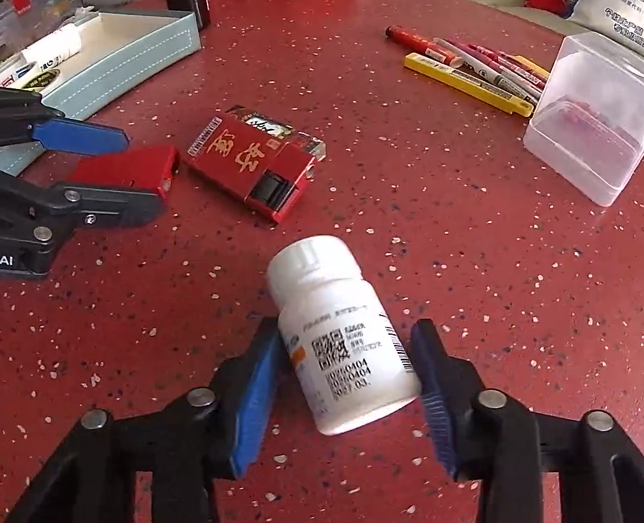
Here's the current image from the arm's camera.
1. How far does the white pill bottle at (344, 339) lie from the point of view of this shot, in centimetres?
9.7
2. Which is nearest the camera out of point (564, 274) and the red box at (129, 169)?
point (564, 274)
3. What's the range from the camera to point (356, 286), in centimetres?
10.8
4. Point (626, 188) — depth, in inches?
6.8
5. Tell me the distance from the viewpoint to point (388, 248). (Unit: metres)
0.152
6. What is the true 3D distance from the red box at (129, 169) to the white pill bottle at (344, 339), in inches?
5.7
